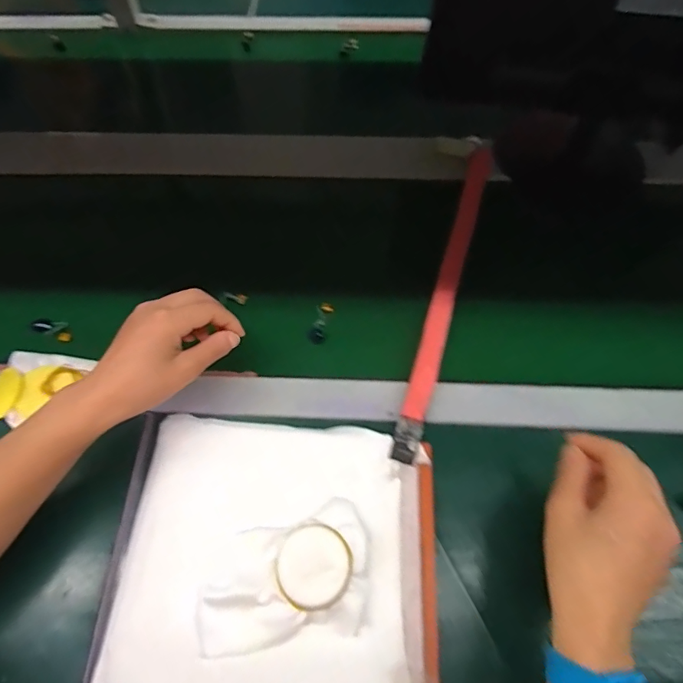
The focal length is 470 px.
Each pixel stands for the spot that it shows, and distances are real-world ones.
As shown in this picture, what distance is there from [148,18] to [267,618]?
3.328 ft

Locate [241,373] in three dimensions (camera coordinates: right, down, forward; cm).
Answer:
(-10.6, 3.2, 48.4)

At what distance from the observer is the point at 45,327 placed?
19.84 inches

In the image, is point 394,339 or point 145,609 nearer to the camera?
point 145,609

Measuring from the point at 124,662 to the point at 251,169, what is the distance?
22.37 inches

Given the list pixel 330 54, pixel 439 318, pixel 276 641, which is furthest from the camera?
pixel 330 54

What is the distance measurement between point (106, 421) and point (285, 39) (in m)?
0.795

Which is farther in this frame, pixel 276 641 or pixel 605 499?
pixel 276 641

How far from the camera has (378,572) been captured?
15.29 inches

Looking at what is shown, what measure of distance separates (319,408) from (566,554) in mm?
233

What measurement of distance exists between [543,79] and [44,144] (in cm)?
70.6

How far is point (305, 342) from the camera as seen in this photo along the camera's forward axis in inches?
20.08

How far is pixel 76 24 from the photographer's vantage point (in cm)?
85.4

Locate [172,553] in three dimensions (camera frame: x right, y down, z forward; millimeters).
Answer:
(-142, 176, 392)

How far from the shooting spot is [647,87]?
1.862 ft

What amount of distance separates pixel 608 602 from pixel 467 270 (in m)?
0.598

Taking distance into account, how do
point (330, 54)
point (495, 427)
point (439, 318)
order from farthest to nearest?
point (330, 54) → point (439, 318) → point (495, 427)

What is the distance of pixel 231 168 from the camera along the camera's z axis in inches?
25.67

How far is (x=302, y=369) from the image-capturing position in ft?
1.602

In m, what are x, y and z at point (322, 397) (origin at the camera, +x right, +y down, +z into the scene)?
(-0.020, 0.054, 0.468)

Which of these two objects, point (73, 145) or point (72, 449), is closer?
point (72, 449)

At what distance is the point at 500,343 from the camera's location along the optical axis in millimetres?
523

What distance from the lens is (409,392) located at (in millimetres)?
457
